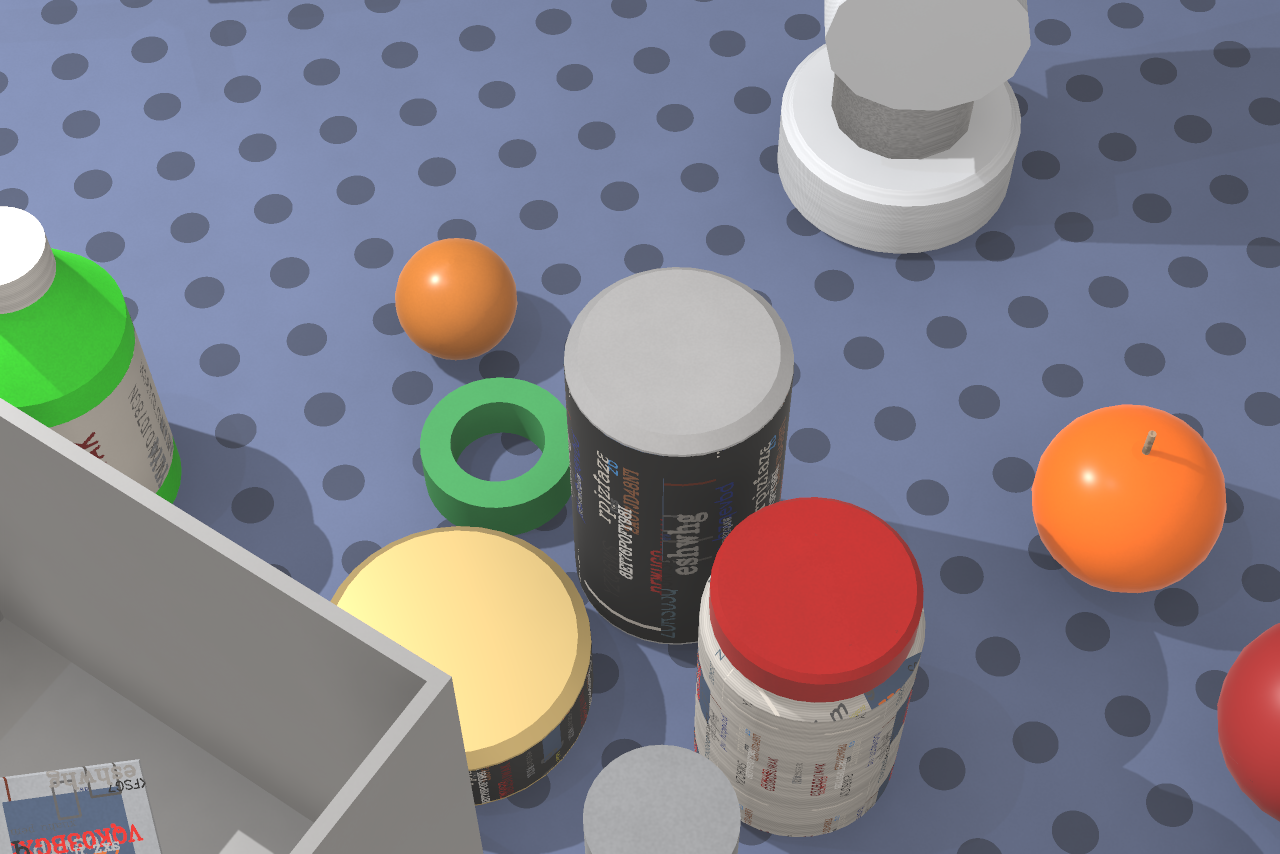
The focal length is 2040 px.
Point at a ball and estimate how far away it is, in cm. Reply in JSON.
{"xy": [456, 299], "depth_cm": 69.6}
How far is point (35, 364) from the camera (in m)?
0.606
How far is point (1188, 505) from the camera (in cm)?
63.5
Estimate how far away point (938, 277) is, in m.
0.749
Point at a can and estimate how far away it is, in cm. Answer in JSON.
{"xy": [487, 643], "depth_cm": 62.7}
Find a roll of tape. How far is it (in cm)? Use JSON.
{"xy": [487, 417], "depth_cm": 70.2}
